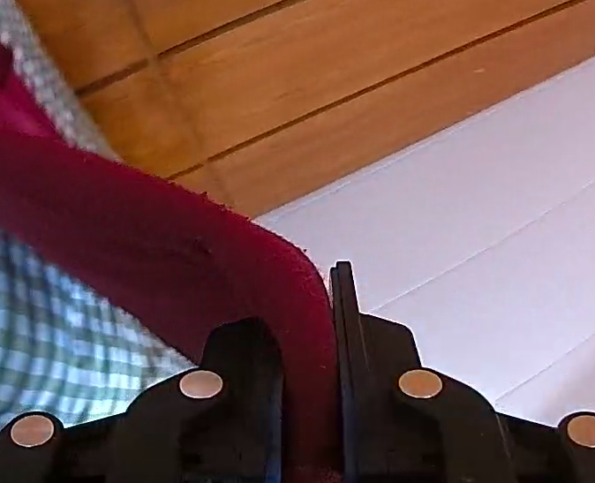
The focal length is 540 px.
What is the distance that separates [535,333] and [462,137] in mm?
671

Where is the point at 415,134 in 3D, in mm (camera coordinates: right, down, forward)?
(370, -329, 1672)

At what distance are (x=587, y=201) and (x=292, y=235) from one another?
3.116ft

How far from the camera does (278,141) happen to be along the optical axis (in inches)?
54.23

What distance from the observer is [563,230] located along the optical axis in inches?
61.97

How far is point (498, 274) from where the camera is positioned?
5.112 ft

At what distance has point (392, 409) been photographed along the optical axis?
0.082 meters

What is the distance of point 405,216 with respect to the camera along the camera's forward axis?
164.8cm

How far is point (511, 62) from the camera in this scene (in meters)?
1.539

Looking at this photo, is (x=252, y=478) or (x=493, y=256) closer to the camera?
(x=252, y=478)

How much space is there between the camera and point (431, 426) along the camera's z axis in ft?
0.251

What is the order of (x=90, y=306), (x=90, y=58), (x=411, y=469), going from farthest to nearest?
(x=90, y=58) → (x=90, y=306) → (x=411, y=469)

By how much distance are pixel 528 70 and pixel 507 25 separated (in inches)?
12.71

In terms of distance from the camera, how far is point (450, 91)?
1.533 meters

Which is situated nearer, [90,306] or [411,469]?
[411,469]

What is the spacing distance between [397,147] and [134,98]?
36.09 inches

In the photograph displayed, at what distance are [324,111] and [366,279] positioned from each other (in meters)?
0.524

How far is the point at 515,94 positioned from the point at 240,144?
101.7 cm

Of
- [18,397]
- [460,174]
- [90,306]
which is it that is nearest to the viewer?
[18,397]

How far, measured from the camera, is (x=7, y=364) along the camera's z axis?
34.8cm

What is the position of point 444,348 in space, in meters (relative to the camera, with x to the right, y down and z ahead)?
(0.412, 0.314, 1.515)

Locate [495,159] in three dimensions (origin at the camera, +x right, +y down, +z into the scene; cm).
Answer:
(63.6, -25.0, 167.1)
